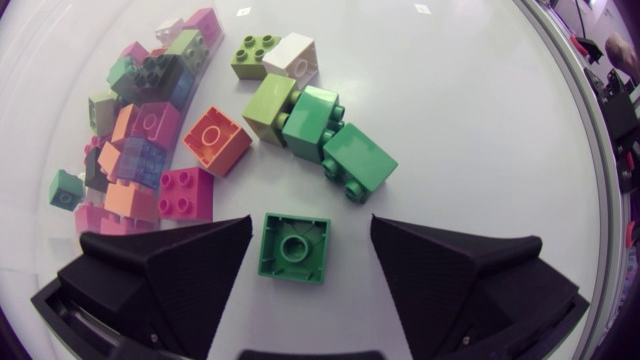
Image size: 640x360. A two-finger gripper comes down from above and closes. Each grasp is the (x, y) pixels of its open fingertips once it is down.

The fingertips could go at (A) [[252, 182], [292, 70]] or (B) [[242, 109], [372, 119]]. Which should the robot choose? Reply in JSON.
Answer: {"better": "B", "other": "blocked"}

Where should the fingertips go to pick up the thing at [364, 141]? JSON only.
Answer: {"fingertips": [[291, 196], [332, 82]]}

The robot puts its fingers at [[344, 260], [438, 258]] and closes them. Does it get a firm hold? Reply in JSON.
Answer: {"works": false, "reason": "misses"}

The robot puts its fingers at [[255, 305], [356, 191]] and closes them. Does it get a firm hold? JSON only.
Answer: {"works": false, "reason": "blocked"}

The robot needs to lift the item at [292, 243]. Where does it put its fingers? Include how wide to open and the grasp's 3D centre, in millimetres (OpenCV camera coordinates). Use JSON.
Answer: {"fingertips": [[252, 240], [350, 252]], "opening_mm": 54, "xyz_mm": [-6, 45, 116]}

